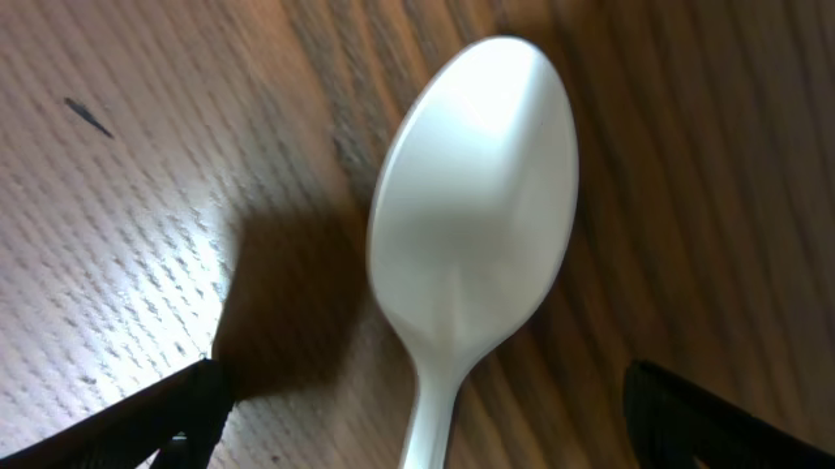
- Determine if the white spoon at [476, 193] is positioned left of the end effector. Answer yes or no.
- No
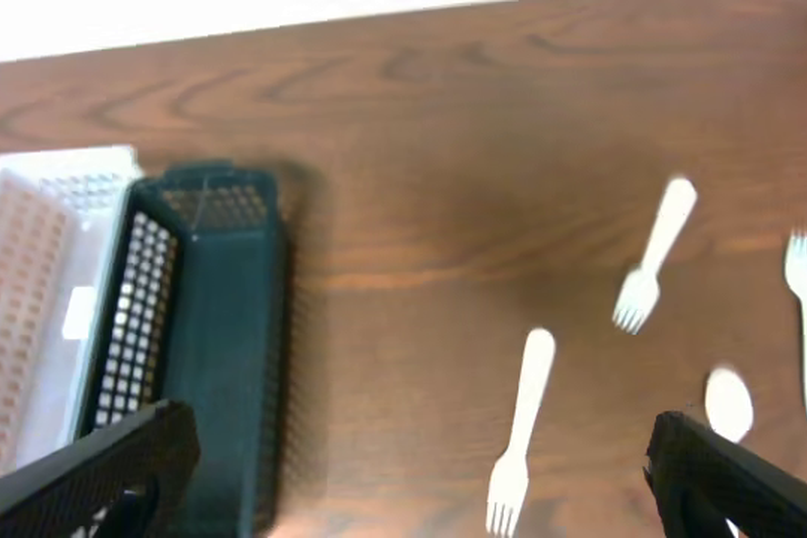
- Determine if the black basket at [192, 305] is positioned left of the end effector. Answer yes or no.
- Yes
